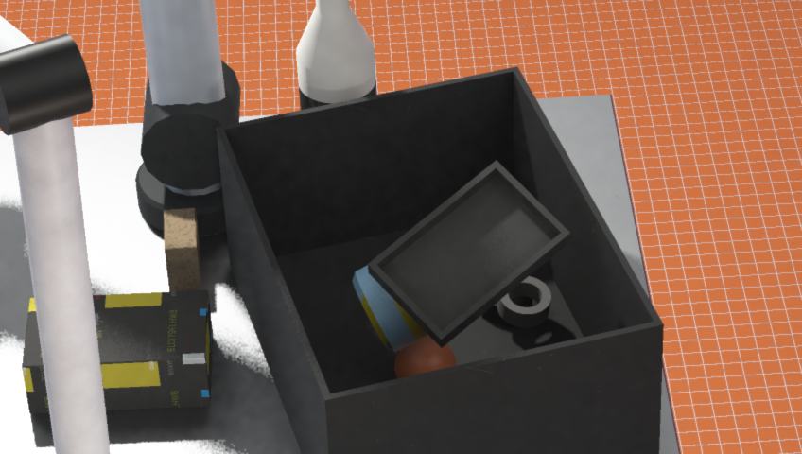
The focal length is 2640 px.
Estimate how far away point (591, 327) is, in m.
2.466
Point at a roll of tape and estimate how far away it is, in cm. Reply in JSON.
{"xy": [526, 313], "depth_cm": 247.5}
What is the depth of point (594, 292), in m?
2.431
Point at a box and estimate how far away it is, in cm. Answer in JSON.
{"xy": [182, 250], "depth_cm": 254.5}
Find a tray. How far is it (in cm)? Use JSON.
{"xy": [468, 253], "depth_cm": 237.0}
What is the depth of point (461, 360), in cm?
248.1
